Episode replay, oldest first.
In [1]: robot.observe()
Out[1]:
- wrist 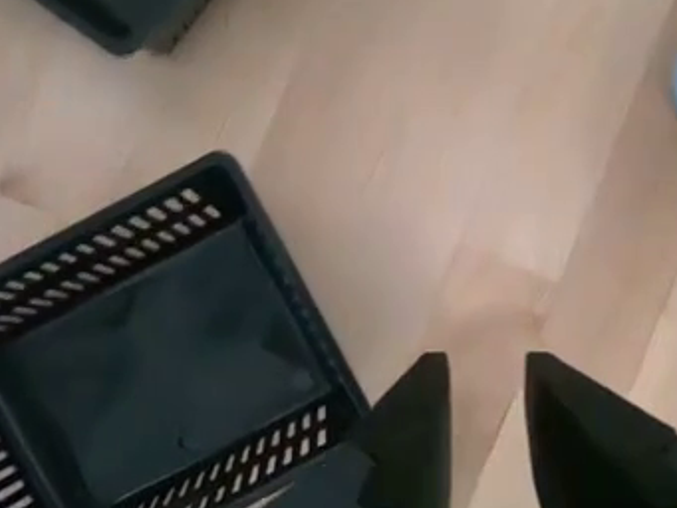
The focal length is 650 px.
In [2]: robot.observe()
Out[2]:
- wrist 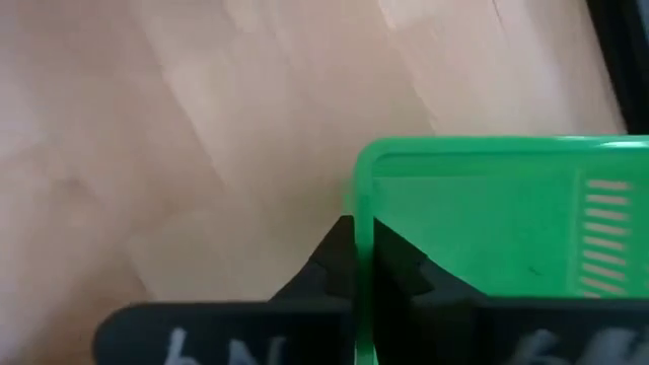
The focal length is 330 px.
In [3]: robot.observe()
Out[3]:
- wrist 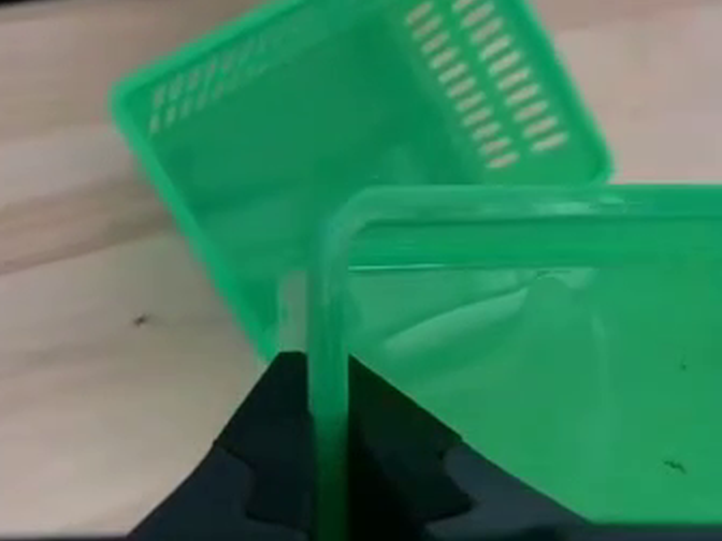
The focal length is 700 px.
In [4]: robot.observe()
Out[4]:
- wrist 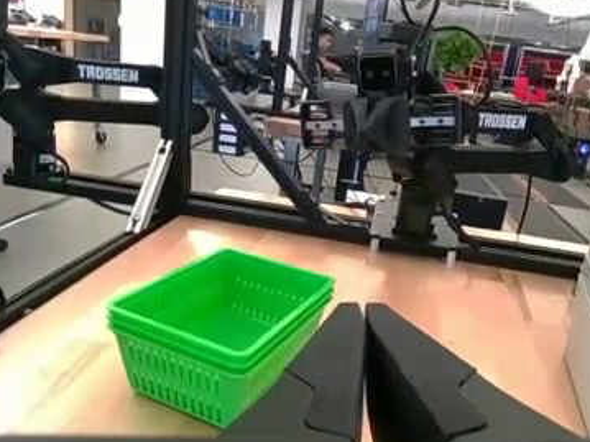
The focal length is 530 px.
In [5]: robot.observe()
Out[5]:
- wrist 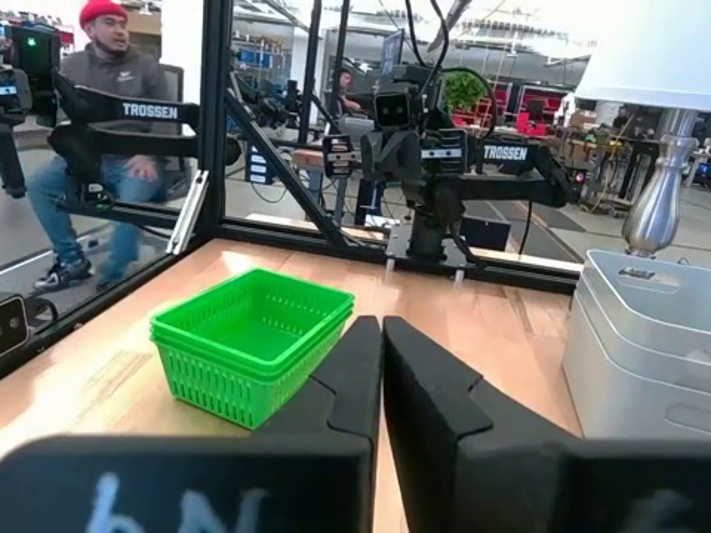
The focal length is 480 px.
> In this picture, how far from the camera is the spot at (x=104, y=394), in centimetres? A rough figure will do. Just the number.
38
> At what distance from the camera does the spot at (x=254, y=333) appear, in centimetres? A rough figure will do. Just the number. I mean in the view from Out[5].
48
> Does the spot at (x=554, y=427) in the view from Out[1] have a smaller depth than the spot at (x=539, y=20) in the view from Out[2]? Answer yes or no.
Yes.
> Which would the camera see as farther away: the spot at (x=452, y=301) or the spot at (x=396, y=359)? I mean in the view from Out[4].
spot at (x=452, y=301)
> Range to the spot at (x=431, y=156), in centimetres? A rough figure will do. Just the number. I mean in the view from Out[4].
72
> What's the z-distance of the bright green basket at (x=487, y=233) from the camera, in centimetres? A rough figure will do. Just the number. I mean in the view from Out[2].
15
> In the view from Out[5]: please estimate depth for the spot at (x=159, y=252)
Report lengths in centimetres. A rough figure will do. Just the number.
70
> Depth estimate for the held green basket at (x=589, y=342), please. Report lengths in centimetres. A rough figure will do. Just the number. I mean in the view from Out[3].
17
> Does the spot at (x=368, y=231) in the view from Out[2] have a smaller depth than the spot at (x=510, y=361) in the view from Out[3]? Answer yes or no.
Yes.
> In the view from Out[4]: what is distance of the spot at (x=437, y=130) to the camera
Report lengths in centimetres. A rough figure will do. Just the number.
69
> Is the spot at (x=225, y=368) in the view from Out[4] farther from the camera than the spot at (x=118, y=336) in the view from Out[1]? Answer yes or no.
Yes.
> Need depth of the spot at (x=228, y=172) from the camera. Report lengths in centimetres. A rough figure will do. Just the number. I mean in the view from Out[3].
27
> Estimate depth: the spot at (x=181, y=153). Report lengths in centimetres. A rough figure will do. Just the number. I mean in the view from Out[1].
27
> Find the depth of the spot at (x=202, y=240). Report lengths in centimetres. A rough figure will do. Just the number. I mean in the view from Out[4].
72
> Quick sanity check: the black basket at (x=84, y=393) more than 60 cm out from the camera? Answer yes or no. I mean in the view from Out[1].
No.
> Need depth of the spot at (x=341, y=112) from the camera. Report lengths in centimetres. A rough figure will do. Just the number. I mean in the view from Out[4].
68
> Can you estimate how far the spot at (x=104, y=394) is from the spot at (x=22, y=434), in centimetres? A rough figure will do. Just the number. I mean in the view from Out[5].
6
